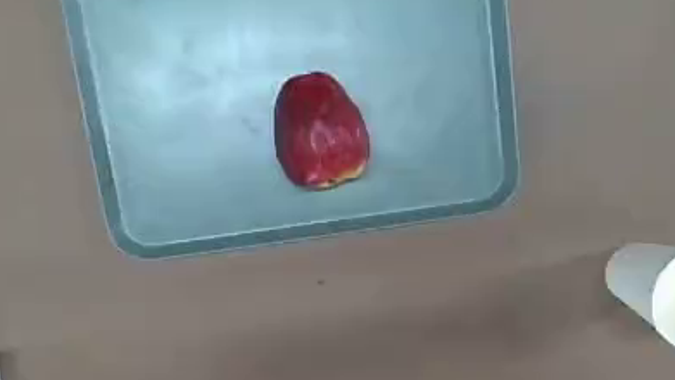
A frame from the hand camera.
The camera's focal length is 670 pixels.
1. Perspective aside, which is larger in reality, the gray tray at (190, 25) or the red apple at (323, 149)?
gray tray
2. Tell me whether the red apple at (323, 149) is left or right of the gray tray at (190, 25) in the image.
right
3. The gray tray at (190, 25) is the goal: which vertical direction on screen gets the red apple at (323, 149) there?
up
